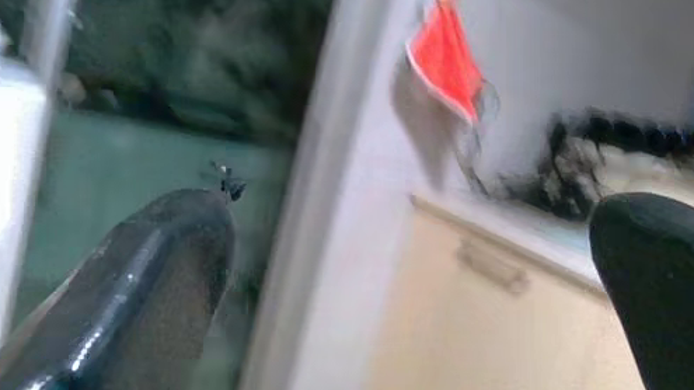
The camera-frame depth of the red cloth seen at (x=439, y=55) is 46.0 in.
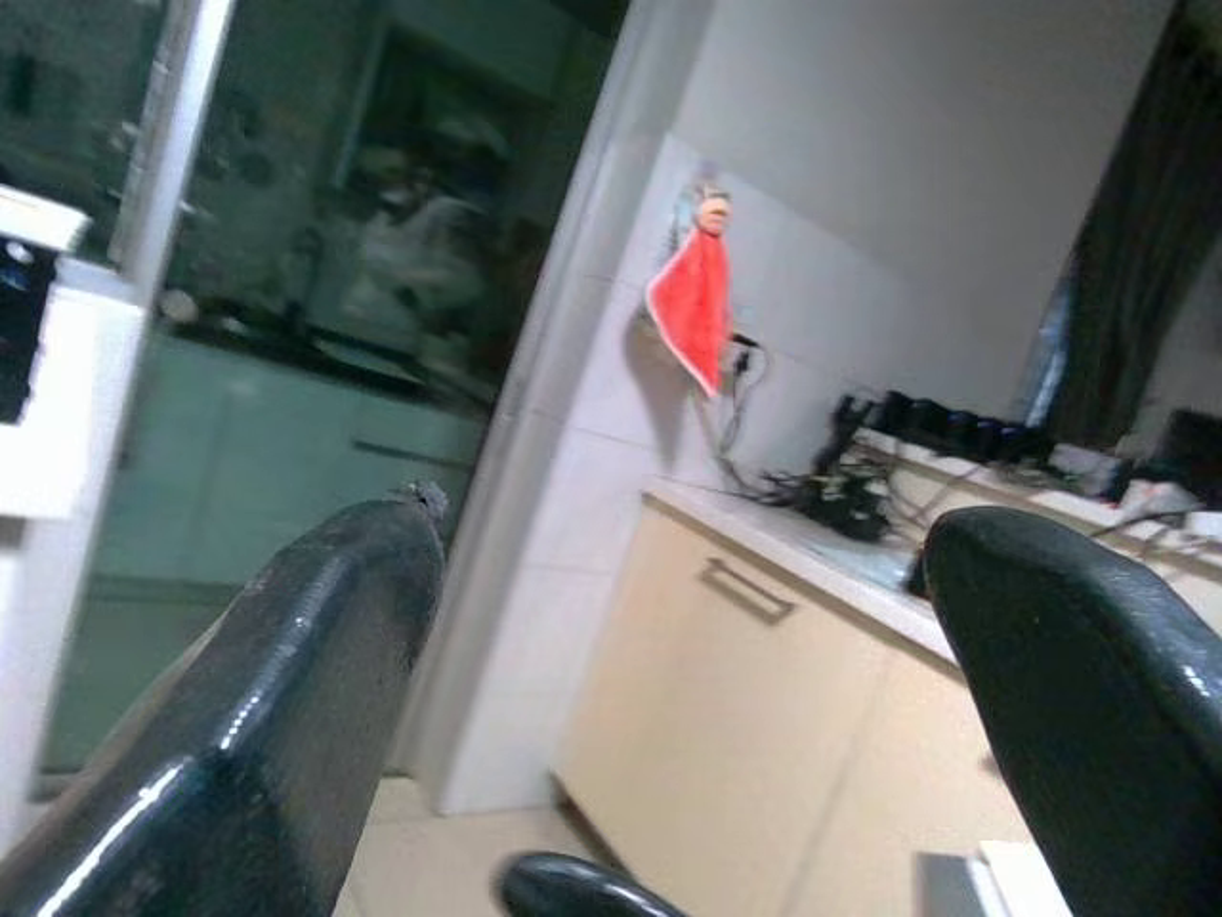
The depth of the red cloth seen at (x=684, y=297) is 44.9 in.
